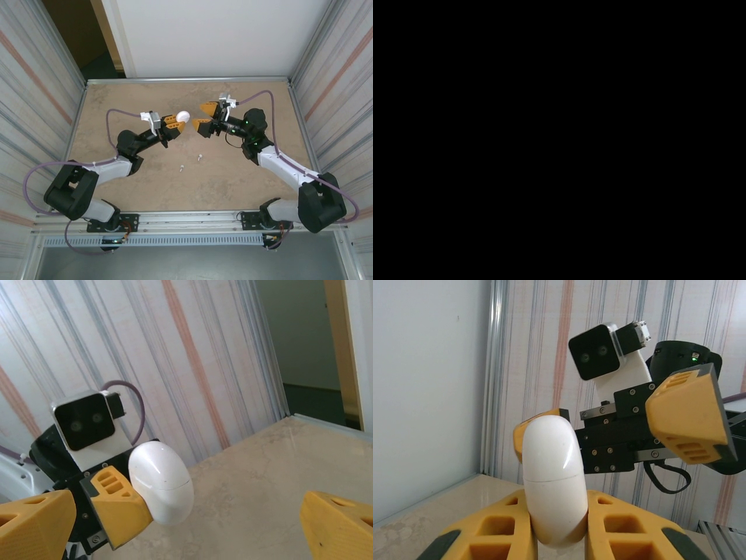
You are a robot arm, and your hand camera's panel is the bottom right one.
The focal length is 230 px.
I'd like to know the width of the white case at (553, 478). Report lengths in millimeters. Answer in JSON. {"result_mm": 19}
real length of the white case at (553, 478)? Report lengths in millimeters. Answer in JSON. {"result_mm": 42}
